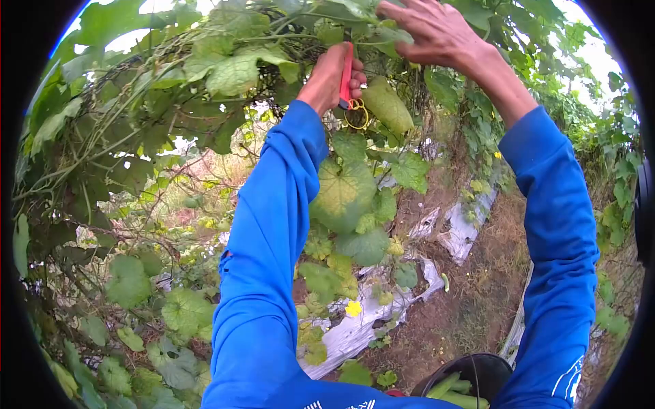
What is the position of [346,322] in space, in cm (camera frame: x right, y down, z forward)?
(9.8, 75.3, 130.6)

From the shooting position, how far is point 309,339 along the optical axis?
1.013 m

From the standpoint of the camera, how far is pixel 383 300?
4.406ft

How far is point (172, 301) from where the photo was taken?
33.4 centimetres

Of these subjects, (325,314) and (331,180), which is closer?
(331,180)

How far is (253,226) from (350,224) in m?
0.267

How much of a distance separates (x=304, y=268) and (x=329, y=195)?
0.232m

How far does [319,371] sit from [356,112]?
138.7cm

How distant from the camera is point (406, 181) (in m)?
0.541

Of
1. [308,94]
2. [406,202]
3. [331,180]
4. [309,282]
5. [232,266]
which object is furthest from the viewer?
[406,202]

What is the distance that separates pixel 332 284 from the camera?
49.5 cm

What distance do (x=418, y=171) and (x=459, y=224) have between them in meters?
1.820

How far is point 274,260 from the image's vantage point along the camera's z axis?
21.8cm

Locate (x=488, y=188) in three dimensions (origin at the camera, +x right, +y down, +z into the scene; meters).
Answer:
(1.759, -0.279, 1.862)

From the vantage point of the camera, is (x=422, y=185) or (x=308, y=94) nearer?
(x=308, y=94)

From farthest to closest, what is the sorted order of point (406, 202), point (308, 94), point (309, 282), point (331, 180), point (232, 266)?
point (406, 202), point (309, 282), point (331, 180), point (308, 94), point (232, 266)

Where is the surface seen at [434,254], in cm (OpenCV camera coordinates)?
(98.3, 39.1, 181.9)

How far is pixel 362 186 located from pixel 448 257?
177.8 centimetres

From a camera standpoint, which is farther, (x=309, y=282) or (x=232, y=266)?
(x=309, y=282)

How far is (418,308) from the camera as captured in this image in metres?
1.459

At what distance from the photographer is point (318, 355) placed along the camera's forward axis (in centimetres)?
110.0

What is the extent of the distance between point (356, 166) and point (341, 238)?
0.188 meters

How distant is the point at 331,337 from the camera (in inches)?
48.74
